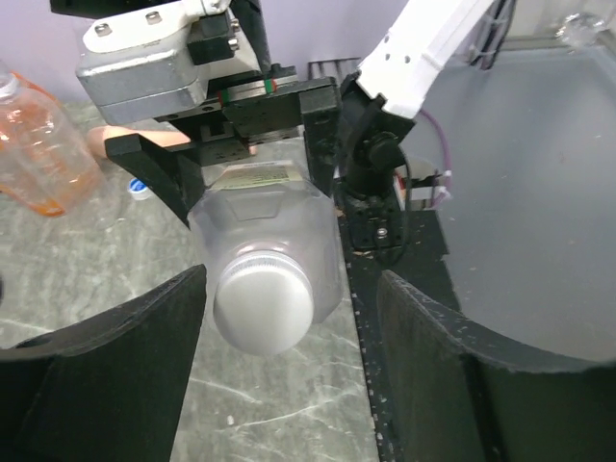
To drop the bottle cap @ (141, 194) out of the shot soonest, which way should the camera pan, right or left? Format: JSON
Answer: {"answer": "right"}
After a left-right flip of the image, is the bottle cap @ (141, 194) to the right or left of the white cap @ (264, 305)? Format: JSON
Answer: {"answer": "right"}
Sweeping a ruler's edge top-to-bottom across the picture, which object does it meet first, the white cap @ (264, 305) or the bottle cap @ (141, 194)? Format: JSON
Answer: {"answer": "the bottle cap"}
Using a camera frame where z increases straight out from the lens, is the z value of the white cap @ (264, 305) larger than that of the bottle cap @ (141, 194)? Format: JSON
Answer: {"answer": "no"}
